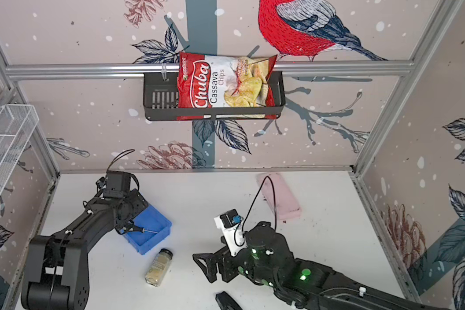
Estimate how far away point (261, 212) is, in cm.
111.8
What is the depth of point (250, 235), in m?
0.603
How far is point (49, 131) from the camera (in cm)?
112.4
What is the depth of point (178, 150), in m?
1.213
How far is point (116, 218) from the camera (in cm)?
71.4
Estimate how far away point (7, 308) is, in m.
0.952
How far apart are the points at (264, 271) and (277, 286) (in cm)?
4.6
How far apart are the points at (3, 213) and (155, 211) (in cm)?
45.6
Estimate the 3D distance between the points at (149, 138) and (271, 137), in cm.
44.7
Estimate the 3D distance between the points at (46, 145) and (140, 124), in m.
0.362
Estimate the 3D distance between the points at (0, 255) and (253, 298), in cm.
75.4
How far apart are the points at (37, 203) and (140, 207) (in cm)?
50.2
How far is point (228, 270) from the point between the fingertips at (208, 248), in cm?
10.7
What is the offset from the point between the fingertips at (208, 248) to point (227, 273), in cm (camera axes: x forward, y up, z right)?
-9.6, -3.9, 3.6
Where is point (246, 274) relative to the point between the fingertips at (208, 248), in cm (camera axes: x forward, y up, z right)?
-11.6, -3.5, 7.3
